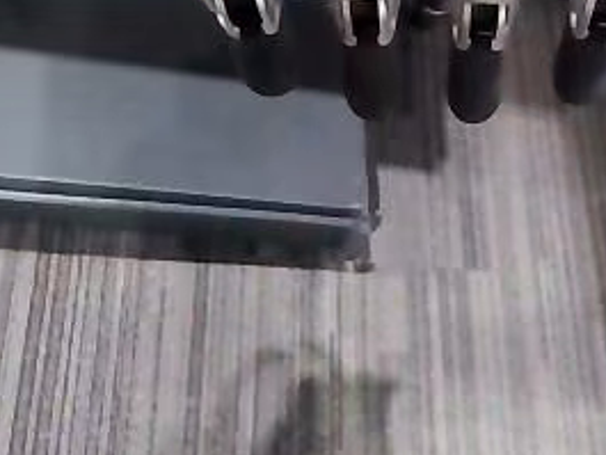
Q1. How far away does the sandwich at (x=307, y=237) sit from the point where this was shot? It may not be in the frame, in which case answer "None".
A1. None

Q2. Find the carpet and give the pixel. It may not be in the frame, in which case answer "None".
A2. (x=42, y=387)

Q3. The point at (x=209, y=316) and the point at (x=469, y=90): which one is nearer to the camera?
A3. The point at (x=469, y=90)

